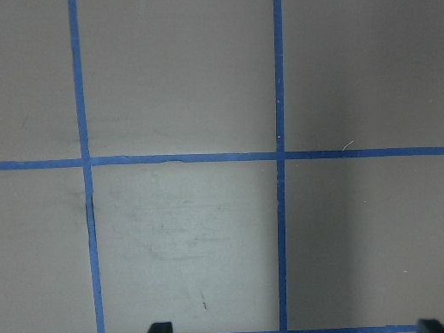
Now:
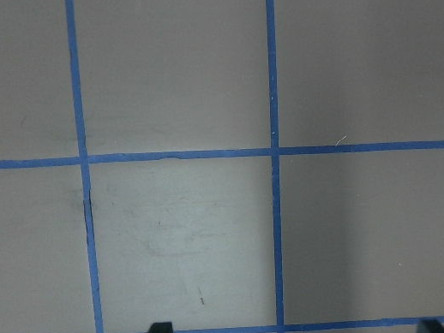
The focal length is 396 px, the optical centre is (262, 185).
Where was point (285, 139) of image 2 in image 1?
[290, 143]
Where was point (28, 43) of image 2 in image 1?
[30, 42]
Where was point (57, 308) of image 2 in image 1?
[59, 311]
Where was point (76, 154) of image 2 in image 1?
[78, 156]
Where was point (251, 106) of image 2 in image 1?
[257, 109]
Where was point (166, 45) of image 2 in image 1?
[171, 46]
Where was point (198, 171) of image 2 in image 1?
[202, 175]
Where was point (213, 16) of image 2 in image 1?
[219, 17]
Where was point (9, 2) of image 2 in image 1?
[11, 0]
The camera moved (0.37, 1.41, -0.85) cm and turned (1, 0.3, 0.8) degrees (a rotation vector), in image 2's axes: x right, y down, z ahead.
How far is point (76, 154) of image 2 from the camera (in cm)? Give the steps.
In image 1: (78, 156)
Lens distortion: small
With the camera's turn undone = (78, 156) rotated by (-1, -0.3, -0.8) degrees = (75, 165)
Disparity in y = 165 − 154 = 11 px
Pixels from centre = 165 − 185 = -20 px
Depth = (focal length × move down − pixels from centre × move ahead) / disparity = (396 × 1.41 − (-20) × (-0.85)) / 11 = (558.36 − 17) / 11 = 541.36 / 11 = 49.2 cm
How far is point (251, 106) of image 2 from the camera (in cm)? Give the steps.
In image 1: (257, 109)
Lens distortion: small
With the camera's turn undone = (257, 109) rotated by (-1, -0.3, -0.8) degrees = (254, 116)
Disparity in y = 116 − 106 = 10 px
Pixels from centre = 116 − 185 = -69 px
Depth = (focal length × move down − pixels from centre × move ahead) / disparity = (396 × 1.41 − (-69) × (-0.85)) / 10 = (558.36 − 58.65) / 10 = 499.71 / 10 = 50.0 cm
